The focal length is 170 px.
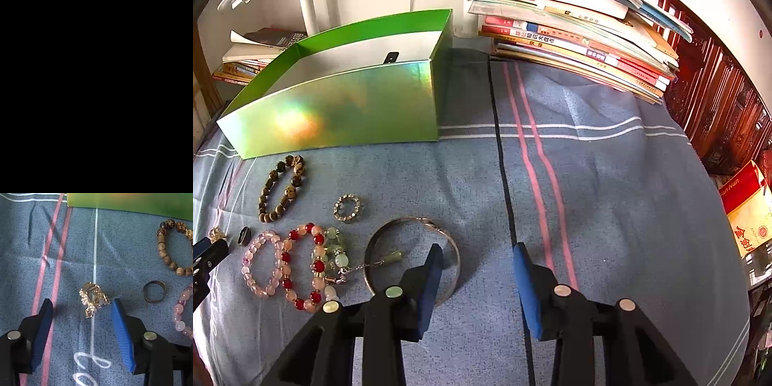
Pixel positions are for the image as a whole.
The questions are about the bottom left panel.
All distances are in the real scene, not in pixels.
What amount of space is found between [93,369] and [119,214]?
15.6 cm

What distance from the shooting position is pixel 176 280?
14.8cm

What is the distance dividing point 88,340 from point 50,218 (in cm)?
13.0

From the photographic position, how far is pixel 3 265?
13.9cm

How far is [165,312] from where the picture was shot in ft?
0.441

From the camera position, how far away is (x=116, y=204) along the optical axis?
17.2 cm

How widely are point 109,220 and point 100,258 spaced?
52mm

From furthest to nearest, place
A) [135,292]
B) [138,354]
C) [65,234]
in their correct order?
[65,234] → [135,292] → [138,354]

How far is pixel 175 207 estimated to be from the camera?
0.548 ft

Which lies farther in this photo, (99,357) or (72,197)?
(72,197)

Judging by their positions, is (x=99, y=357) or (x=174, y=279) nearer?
(x=99, y=357)

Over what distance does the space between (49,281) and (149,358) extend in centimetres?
10.0

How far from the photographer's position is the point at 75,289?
0.138 meters

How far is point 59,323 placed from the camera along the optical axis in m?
0.125

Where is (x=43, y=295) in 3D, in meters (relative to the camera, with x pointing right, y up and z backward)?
(-0.042, -0.005, -0.134)

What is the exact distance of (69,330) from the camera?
124 millimetres

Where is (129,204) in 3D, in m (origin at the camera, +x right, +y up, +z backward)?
(0.037, 0.091, -0.170)

